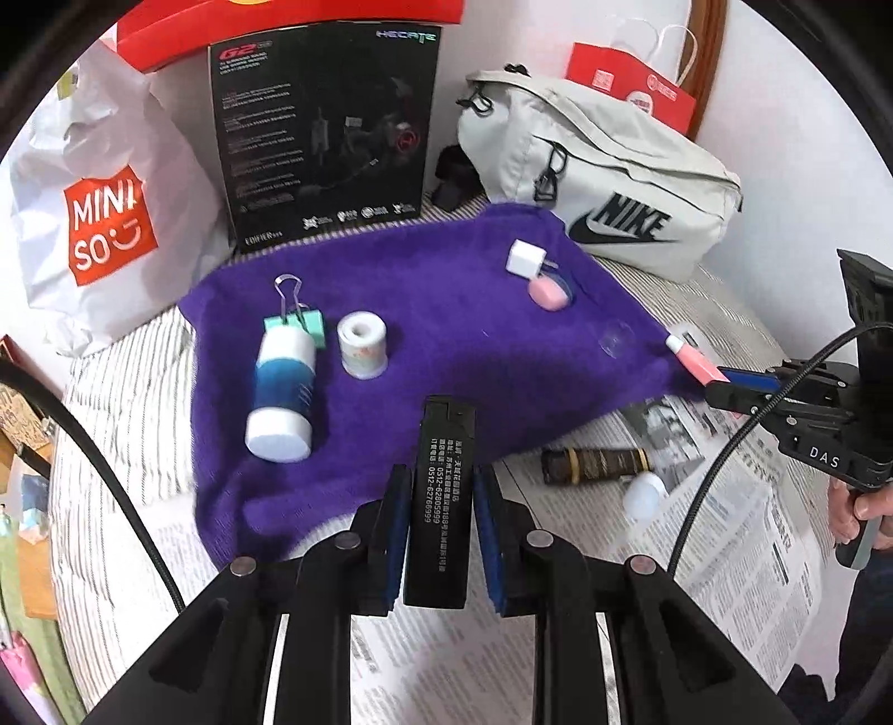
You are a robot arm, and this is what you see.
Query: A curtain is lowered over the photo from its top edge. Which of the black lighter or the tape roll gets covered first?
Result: The tape roll
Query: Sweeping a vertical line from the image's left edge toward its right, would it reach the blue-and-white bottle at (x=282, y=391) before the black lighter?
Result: Yes
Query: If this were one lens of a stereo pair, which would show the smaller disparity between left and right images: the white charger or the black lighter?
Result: The white charger
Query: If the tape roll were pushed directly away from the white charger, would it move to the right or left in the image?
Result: Left
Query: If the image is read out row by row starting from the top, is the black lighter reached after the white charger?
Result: Yes
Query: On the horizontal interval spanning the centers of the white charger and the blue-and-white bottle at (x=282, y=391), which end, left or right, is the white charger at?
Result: Right
